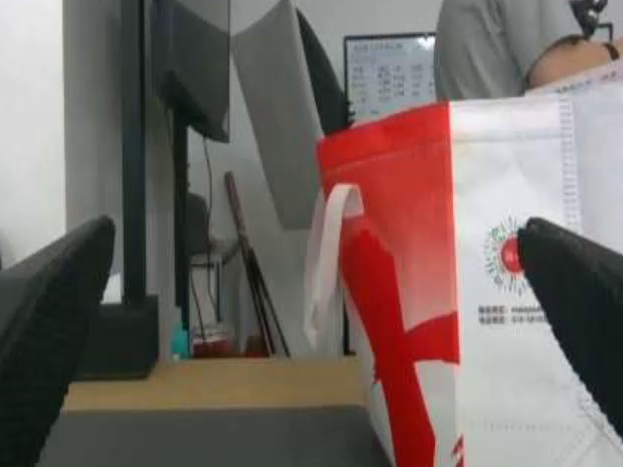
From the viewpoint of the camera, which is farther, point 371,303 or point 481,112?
point 371,303

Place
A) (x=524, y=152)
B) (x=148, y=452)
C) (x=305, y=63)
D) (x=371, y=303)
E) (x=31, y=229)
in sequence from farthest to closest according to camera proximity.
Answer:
(x=305, y=63) > (x=31, y=229) > (x=148, y=452) > (x=371, y=303) > (x=524, y=152)

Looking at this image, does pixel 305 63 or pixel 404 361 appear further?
pixel 305 63

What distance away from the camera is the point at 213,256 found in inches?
82.30

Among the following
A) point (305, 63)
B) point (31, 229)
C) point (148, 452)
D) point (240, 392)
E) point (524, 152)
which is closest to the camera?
point (524, 152)

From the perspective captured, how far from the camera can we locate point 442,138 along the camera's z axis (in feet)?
1.272

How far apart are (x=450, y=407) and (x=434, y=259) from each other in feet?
0.286

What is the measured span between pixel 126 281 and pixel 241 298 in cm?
209.4

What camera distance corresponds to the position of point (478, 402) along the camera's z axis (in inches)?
14.81

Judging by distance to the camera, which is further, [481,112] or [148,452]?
[148,452]

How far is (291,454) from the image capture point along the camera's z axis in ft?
1.856

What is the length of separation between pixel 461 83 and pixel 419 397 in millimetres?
831

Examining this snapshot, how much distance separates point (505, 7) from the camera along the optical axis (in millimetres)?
1014

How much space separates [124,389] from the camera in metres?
0.745

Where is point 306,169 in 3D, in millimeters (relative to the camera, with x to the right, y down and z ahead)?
(-17, -187, 1885)

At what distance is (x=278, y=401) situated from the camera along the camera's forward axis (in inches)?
28.16

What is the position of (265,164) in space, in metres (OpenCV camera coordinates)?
(-0.199, -0.228, 2.110)

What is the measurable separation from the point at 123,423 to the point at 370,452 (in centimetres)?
32.6

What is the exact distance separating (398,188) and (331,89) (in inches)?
63.33

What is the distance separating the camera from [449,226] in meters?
0.386

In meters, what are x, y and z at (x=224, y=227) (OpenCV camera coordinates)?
(-0.553, -0.028, 3.027)

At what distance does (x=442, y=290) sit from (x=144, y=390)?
21.26 inches

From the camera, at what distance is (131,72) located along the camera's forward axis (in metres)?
0.987
